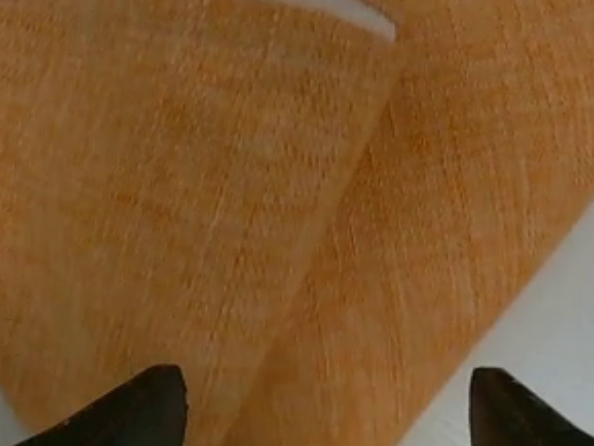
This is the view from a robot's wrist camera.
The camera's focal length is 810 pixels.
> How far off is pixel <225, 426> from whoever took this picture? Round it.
Approximately 8 in.
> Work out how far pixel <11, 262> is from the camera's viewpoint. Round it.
Approximately 9 in.
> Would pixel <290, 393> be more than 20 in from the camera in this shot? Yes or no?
No.
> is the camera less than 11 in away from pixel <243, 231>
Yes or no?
Yes.
